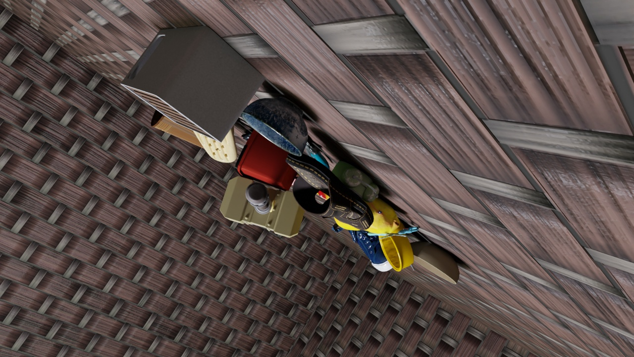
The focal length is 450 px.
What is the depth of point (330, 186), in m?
0.809
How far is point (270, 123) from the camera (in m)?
0.683
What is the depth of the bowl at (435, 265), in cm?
114.7
